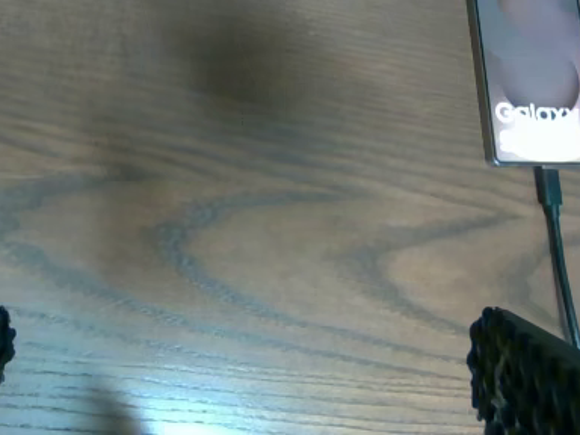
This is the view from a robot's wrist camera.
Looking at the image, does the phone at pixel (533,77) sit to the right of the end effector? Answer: yes
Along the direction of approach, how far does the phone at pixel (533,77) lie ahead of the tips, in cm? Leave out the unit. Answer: 23.0
